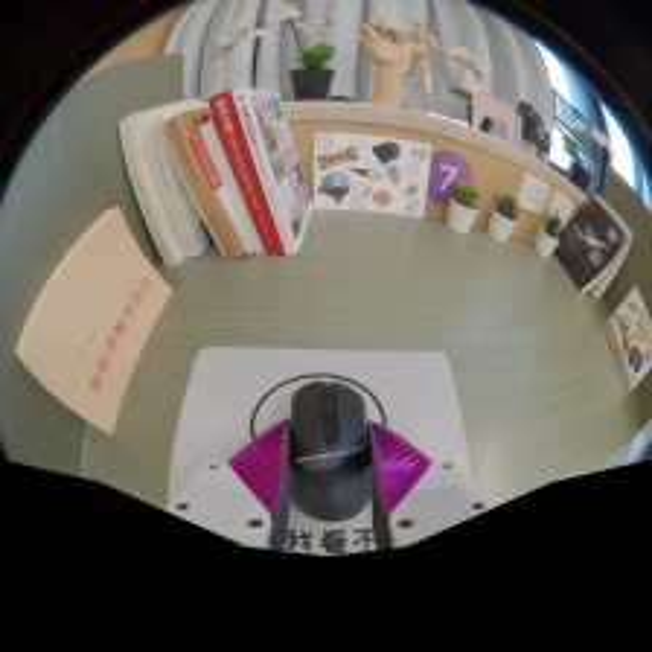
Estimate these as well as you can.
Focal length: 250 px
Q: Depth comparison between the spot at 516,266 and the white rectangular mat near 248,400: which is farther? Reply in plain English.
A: Given the spot at 516,266 and the white rectangular mat near 248,400, the farther one from the lens is the spot at 516,266.
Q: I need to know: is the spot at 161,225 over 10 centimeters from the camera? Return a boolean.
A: true
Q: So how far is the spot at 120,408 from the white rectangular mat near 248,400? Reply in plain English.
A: Taking depth into account, the spot at 120,408 and the white rectangular mat near 248,400 are 15.4 centimeters apart.
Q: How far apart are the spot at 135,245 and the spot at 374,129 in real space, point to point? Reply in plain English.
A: Straight-line distance, the spot at 135,245 to the spot at 374,129: 39.8 centimeters.
